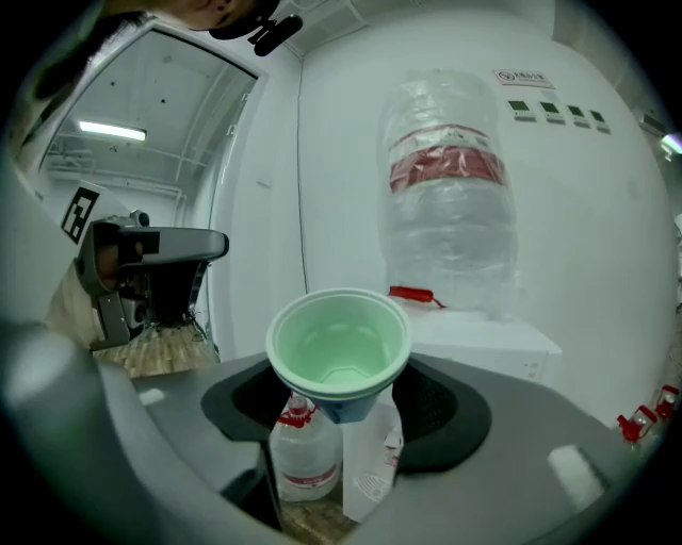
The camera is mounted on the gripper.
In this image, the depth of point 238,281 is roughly 69.6 centimeters.
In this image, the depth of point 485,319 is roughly 19.4 centimeters.
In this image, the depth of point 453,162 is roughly 17.5 centimeters.
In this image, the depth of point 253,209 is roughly 74.8 centimeters.
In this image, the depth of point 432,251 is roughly 22.7 centimeters.
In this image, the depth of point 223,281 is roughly 64.3 centimeters.
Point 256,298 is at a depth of 75.9 centimeters.
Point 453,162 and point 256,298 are 88.4 centimeters apart.
